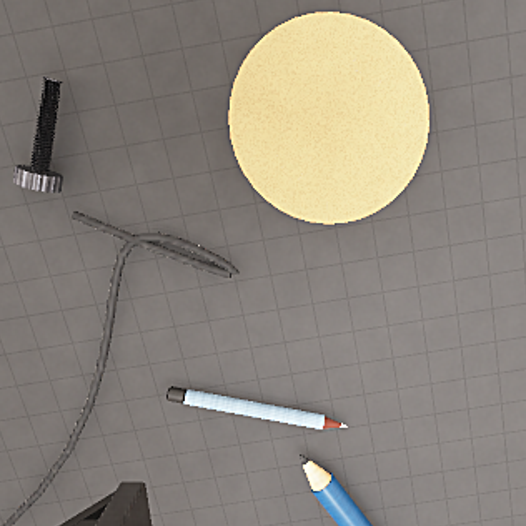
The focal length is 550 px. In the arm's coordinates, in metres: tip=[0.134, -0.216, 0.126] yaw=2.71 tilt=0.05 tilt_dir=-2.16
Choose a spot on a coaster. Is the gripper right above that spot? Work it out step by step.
Coaster: pixel (328, 117)
Where the gripper would land: (341, 296)
Gap right in the image ≈ -0.005 m
Gap up in the image ≈ 0.085 m
Image right, in the arm's axes = (cos(yaw), sin(yaw)) = (cos(2.71), sin(2.71)) = (-0.908, 0.418)
Image up, in the arm's axes = (-sin(yaw), cos(yaw)) = (-0.418, -0.908)
Move = gap right · image right + gap up · image up = -0.005 · (-0.908, 0.418) + 0.085 · (-0.418, -0.908) = (-0.031, -0.079) m
Target = tip + move = (0.134, -0.216) + (-0.031, -0.079) = (0.103, -0.295) m
Distance to move = √((-0.031)² + (-0.079)²) = 0.085 m
Lined up (within 0.02 m)? 0.085 ≥ 0.02, so no
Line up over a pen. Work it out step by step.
Pen: pixel (250, 408)
Where the gripper would land: (341, 296)
Gap right in the image ≈ -0.047 m
Gap up in the image ≈ -0.057 m
Image right, in the arm's axes = (cos(yaw), sin(yaw)) = (cos(2.71), sin(2.71)) = (-0.908, 0.418)
Image up, in the arm's axes = (-sin(yaw), cos(yaw)) = (-0.418, -0.908)
Move = gap right · image right + gap up · image up = -0.047 · (-0.908, 0.418) + (-0.057) · (-0.418, -0.908) = (0.067, 0.032) m
Target = tip + move = (0.134, -0.216) + (0.067, 0.032) = (0.201, -0.184) m
Distance to move = √(0.067² + 0.032²) = 0.074 m
Lined up before moving (within 0.02 m)? 0.074 ≥ 0.02, so no
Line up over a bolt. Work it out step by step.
Bolt: pixel (44, 145)
Where the gripper would land: (341, 296)
Gap right in the image ≈ -0.130 m
Gap up in the image ≈ 0.074 m
Image right, in the arm's axes = (cos(yaw), sin(yaw)) = (cos(2.71), sin(2.71)) = (-0.908, 0.418)
Image up, in the arm's axes = (-sin(yaw), cos(yaw)) = (-0.418, -0.908)
Move = gap right · image right + gap up · image up = -0.130 · (-0.908, 0.418) + 0.074 · (-0.418, -0.908) = (0.087, -0.122) m
Target = tip + move = (0.134, -0.216) + (0.087, -0.122) = (0.221, -0.338) m
Distance to move = √(0.087² + (-0.122)²) = 0.150 m
Lined up before moving (within 0.02 m)? 0.150 ≥ 0.02, so no
